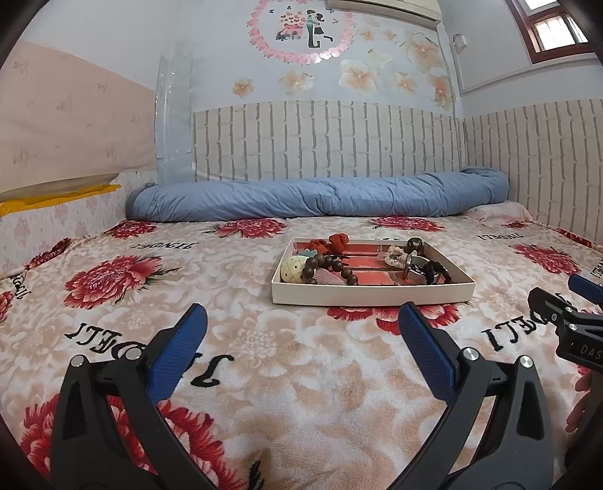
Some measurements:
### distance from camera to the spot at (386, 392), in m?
~0.17 m.

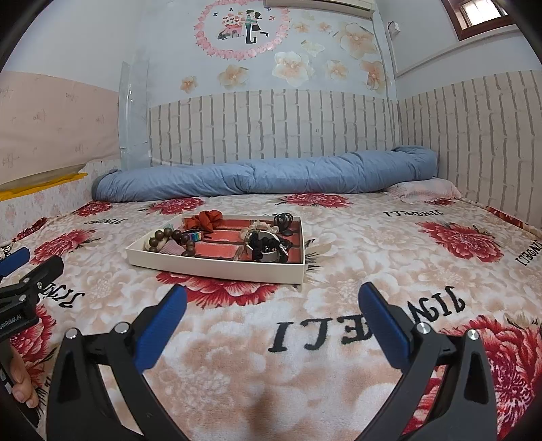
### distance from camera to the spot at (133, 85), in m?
~1.08 m.

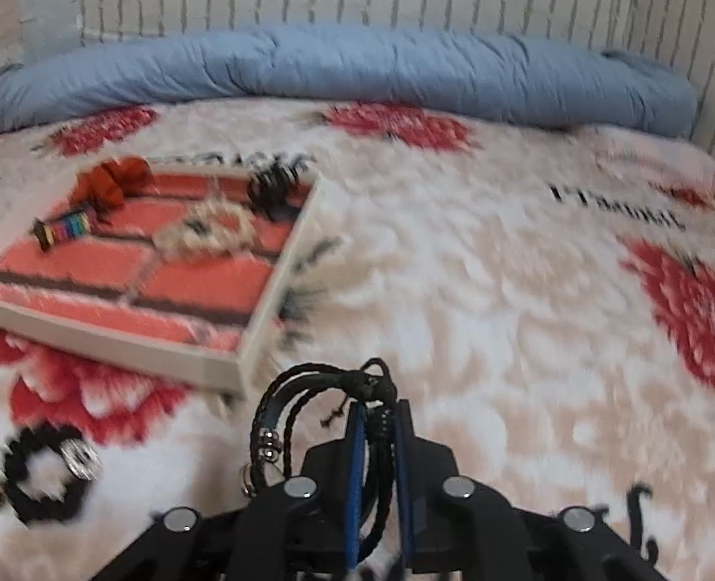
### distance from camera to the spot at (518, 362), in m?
~0.24 m.

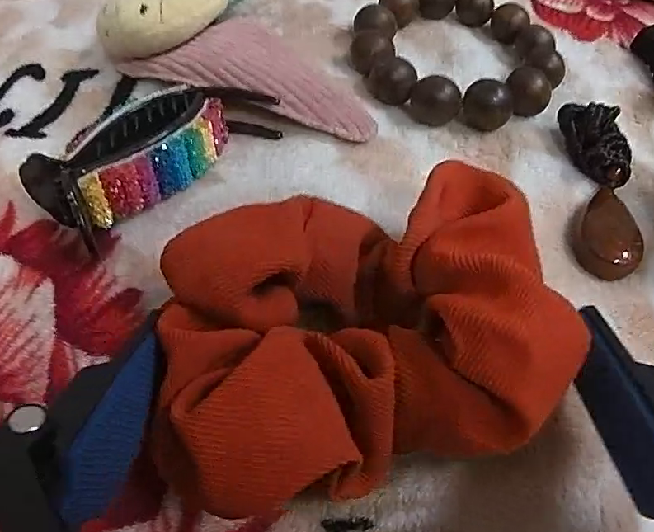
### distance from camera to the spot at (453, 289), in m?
~0.10 m.

